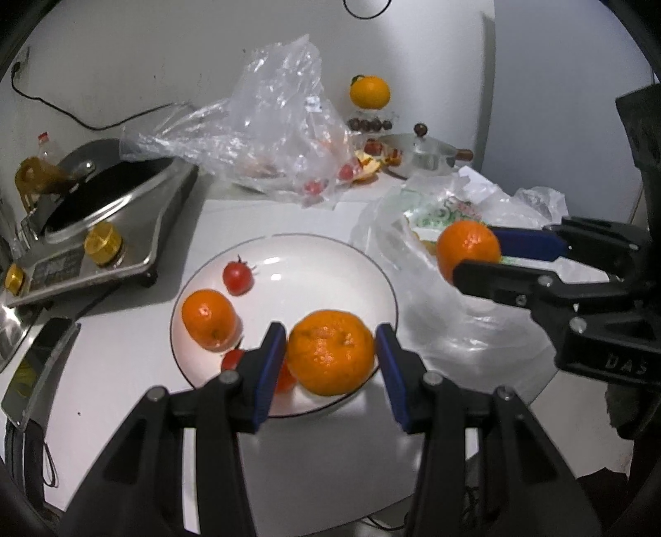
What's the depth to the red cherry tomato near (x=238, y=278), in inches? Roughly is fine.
~8 inches

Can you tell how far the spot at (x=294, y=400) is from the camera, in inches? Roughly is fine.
~6 inches

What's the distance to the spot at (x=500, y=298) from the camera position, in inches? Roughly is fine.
~4 inches

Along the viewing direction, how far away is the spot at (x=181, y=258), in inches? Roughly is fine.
~11 inches

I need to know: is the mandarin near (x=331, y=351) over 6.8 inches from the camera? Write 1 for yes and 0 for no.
0

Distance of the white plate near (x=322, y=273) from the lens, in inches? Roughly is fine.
~9 inches

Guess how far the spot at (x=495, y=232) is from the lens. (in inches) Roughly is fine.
~5 inches

